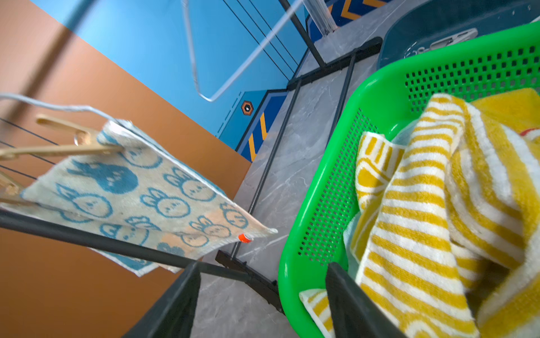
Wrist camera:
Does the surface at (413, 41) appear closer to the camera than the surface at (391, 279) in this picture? no
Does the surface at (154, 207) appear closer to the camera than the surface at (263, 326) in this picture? yes
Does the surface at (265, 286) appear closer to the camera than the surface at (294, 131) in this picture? yes
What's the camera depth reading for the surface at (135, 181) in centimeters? 23.4 centimeters
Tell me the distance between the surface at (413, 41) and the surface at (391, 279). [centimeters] 45.5 centimeters
